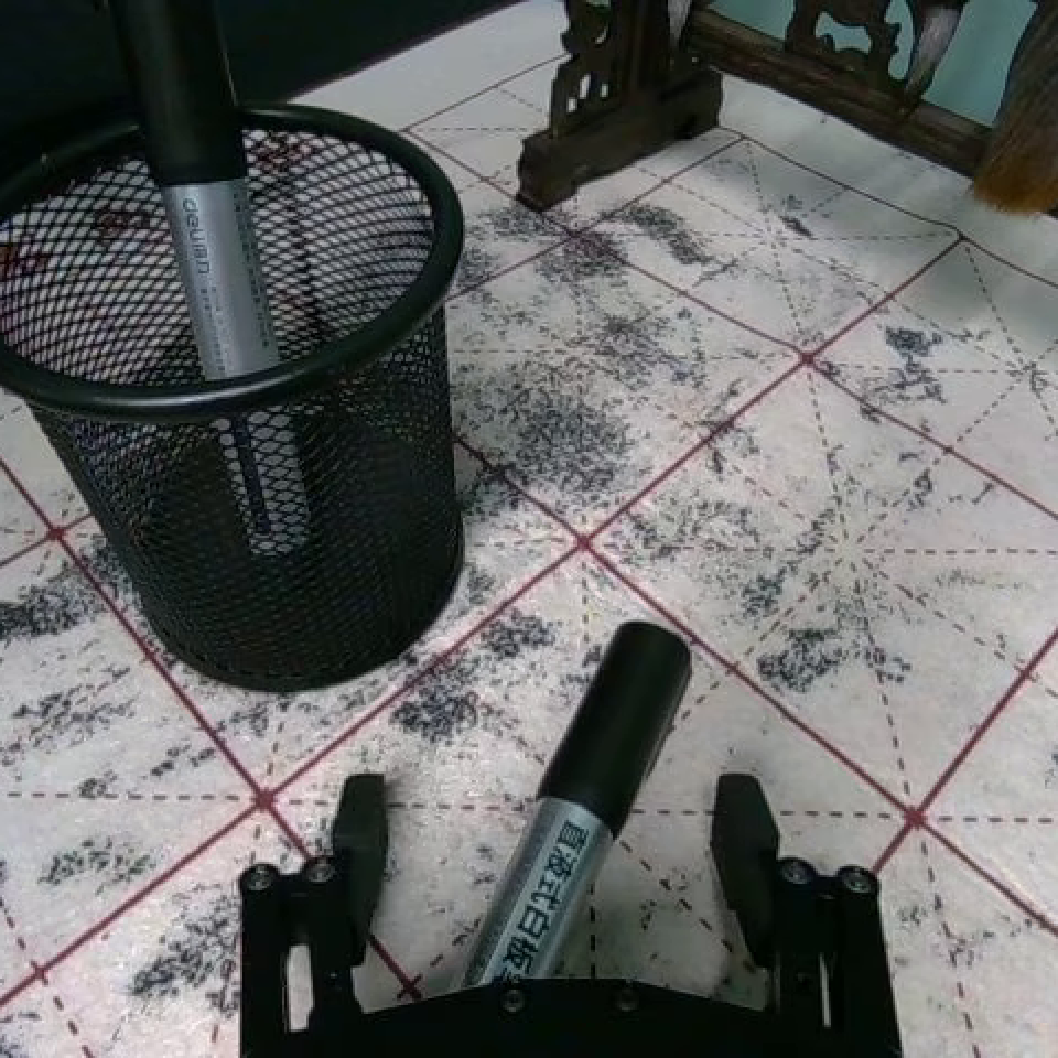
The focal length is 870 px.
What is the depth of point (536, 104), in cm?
36.4
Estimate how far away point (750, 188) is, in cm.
32.8
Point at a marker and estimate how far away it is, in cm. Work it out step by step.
Pixel: (587, 776)
Edge pixels: (538, 795), (617, 833)
Apparent size = √((617 - 538)² + (833 - 795)²) = 88 px
Real size ≈ 1.7 cm
Distance = focal length × real size / apparent size = 870 × 1.7 / 88 = 16.8 cm
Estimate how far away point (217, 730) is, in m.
0.195
